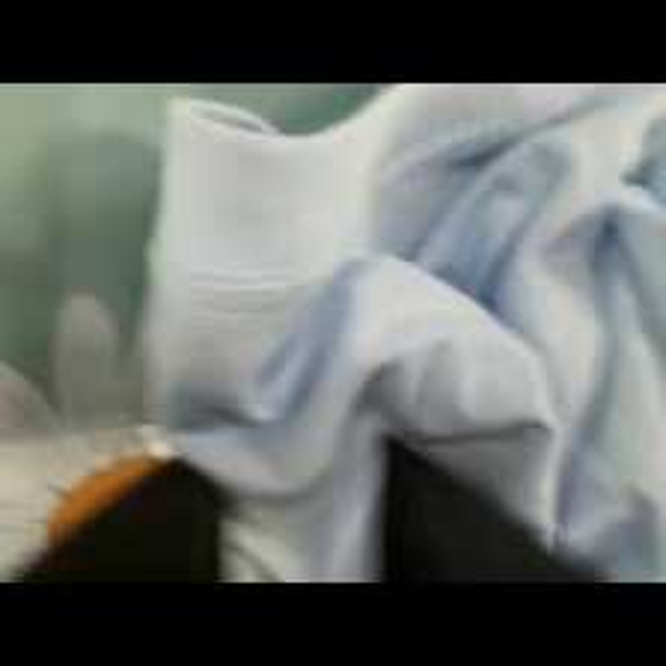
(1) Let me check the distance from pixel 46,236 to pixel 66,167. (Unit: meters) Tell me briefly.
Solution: About 0.014 m apart.
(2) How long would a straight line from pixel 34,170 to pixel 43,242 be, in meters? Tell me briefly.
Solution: It comes to 0.014 m.
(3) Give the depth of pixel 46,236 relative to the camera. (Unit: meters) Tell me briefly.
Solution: It's about 0.135 m away.
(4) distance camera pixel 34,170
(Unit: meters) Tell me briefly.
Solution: About 0.127 m.
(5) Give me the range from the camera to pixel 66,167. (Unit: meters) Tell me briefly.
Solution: Estimated at 0.130 m.
